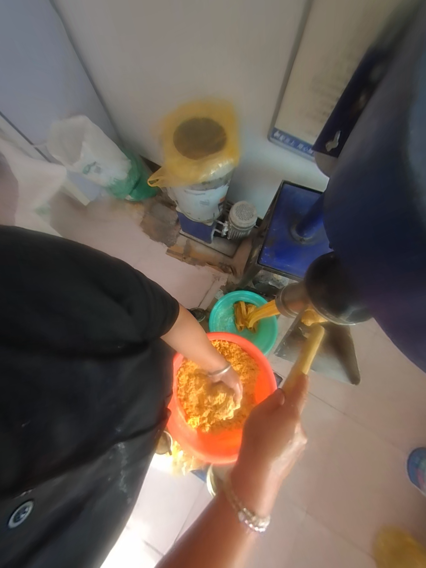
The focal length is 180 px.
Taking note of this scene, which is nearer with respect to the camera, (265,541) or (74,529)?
(74,529)

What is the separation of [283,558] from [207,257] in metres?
2.043

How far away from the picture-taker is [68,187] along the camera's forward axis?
54.18 inches

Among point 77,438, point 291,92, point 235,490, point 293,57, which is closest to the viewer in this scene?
point 77,438

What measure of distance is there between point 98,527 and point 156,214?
176.5cm

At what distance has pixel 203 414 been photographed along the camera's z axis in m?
0.753

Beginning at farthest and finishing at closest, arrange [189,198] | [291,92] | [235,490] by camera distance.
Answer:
[189,198]
[291,92]
[235,490]

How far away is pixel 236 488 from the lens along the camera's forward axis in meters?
0.207

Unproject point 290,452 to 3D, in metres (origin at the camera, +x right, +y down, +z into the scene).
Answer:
(0.095, 0.204, 0.221)

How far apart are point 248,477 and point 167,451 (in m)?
0.697

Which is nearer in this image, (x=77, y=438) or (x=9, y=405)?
(x=9, y=405)

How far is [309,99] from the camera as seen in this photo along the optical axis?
24.59 inches

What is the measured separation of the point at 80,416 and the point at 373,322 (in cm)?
187.8

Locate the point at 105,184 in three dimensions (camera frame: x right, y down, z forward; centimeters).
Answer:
(-80.1, -74.3, 135.7)

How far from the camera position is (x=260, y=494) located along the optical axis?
203 millimetres

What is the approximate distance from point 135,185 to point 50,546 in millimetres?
1718

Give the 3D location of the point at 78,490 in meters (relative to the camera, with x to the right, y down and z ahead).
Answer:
(-0.111, 0.170, 0.150)

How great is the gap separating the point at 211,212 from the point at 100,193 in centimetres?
103.0

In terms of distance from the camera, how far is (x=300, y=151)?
83.6cm

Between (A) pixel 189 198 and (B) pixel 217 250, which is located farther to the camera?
(B) pixel 217 250

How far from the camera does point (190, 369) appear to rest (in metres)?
0.789

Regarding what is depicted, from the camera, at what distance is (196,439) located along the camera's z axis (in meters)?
0.714

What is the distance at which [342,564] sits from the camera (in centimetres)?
116.1
